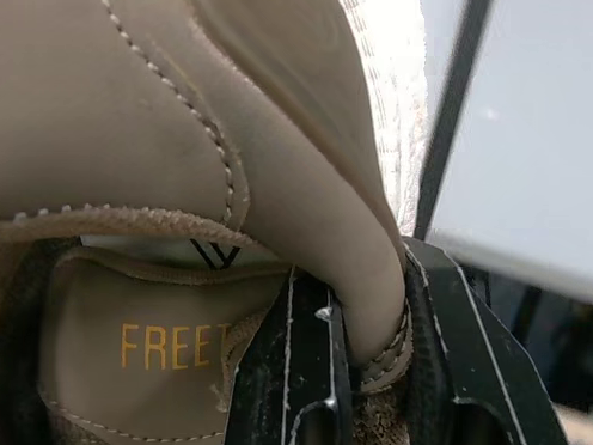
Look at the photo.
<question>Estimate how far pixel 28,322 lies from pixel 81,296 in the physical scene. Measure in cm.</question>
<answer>I get 1.2 centimetres.</answer>
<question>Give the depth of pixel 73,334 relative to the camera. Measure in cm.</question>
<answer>Approximately 9.7 centimetres.</answer>
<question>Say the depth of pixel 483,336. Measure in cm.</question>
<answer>The camera is 6.6 centimetres from pixel 483,336.</answer>
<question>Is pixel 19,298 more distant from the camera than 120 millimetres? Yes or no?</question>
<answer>No.</answer>
